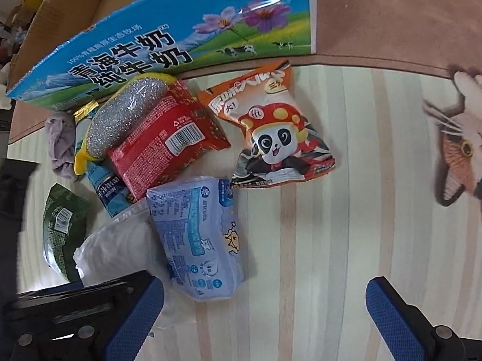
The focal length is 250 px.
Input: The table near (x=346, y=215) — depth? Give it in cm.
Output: Roughly 21.0 centimeters
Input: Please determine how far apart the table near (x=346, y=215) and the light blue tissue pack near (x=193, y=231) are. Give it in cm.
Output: Roughly 13.1 centimeters
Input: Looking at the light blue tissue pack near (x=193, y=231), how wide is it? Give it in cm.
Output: Roughly 6.8 centimeters
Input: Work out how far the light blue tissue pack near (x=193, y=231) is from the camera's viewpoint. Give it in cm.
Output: Roughly 19.6 centimeters
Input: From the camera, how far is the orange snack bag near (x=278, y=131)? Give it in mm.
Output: Roughly 200 millimeters
